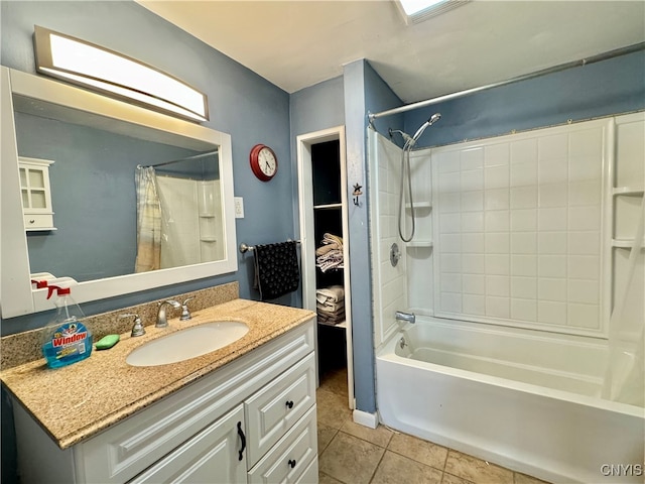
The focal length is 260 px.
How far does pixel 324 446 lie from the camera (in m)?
1.54

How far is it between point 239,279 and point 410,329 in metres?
1.42

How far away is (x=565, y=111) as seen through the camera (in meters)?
1.75

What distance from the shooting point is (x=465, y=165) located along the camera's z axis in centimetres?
207

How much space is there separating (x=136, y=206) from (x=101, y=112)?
0.37 m

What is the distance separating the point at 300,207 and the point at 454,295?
144 cm

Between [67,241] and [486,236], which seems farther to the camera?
[486,236]

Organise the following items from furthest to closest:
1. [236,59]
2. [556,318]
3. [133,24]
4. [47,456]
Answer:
[556,318] > [236,59] > [133,24] > [47,456]

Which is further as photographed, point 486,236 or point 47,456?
point 486,236

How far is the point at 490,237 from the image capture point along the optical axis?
201 centimetres

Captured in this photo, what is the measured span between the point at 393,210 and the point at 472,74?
3.35ft

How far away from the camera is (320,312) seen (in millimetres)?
2025

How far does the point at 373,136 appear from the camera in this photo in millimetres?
1657

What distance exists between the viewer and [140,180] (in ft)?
3.78

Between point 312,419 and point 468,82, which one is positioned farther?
point 468,82

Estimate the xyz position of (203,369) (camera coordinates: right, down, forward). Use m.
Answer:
(-0.35, 0.38, 0.78)

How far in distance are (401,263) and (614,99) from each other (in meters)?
1.66

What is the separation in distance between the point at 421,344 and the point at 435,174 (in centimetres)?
142

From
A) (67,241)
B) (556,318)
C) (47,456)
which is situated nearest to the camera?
(47,456)

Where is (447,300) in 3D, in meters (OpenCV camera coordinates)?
(1.04, 0.49, 2.19)

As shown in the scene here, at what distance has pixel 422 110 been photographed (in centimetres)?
218

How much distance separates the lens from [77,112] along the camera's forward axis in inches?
38.0

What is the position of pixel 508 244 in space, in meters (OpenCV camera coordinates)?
(1.38, 0.02, 1.95)
